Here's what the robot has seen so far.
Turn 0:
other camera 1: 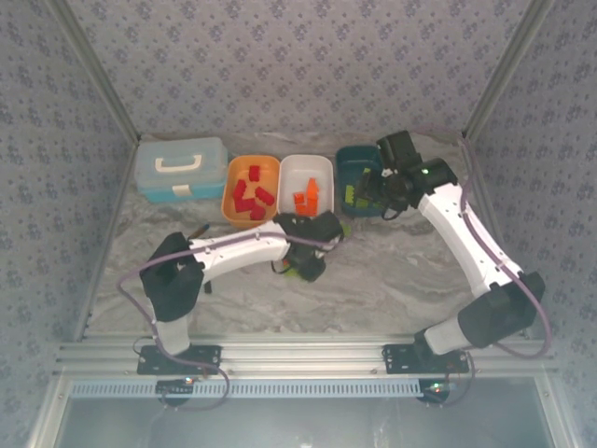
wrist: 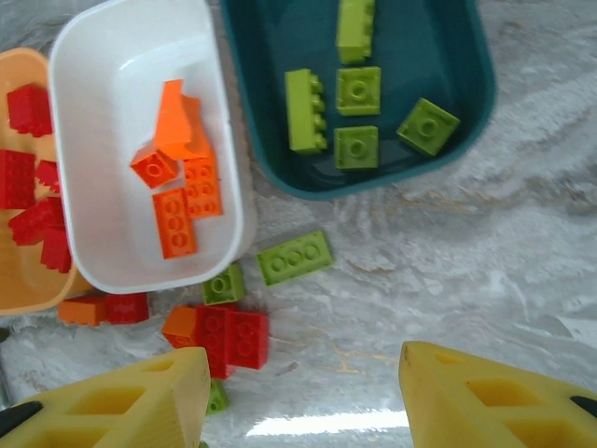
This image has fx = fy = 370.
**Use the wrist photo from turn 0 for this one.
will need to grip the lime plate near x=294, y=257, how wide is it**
0.031 metres

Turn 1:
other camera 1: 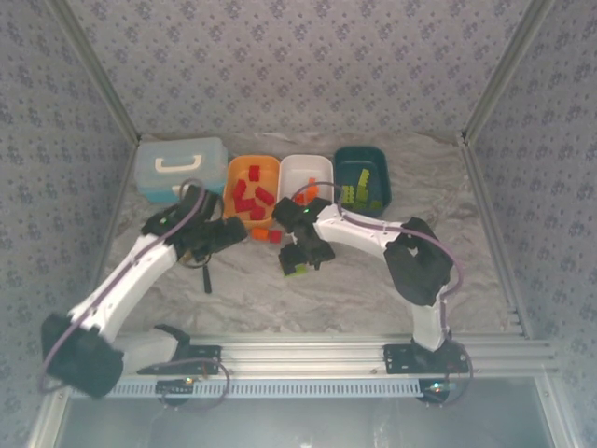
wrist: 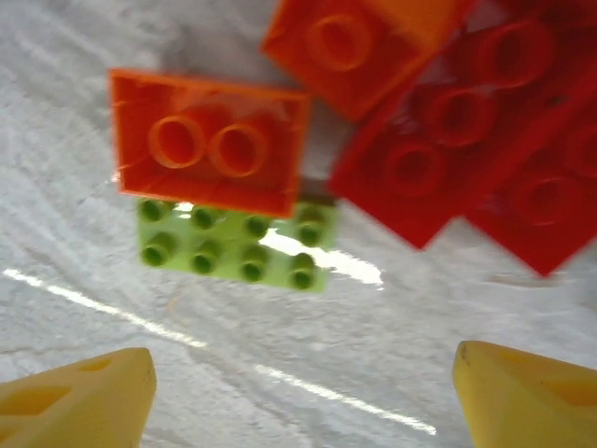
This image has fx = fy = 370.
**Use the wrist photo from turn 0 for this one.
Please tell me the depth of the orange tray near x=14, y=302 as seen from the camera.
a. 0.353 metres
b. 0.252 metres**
a.

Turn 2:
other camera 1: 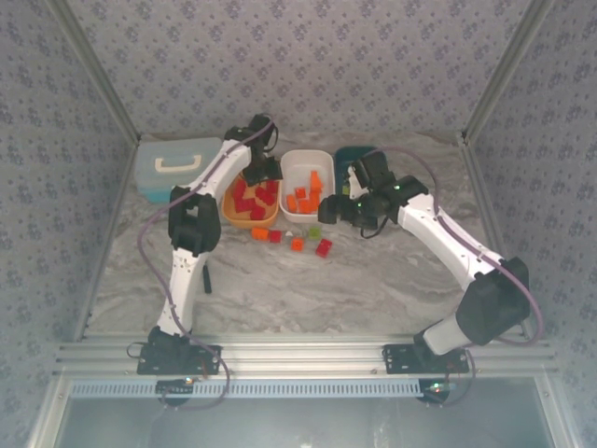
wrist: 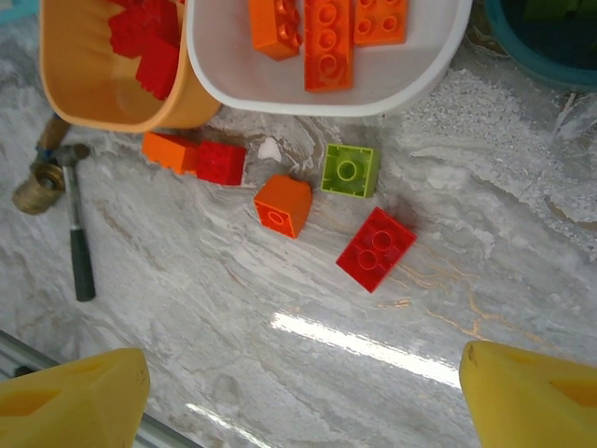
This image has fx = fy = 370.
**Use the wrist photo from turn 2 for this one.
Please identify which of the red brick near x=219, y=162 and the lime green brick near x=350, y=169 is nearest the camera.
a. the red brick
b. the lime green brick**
b.

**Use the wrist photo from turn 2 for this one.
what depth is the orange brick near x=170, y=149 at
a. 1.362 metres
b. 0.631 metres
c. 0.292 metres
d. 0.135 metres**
c.

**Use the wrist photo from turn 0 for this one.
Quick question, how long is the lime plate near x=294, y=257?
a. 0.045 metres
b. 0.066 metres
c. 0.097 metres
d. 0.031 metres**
b.

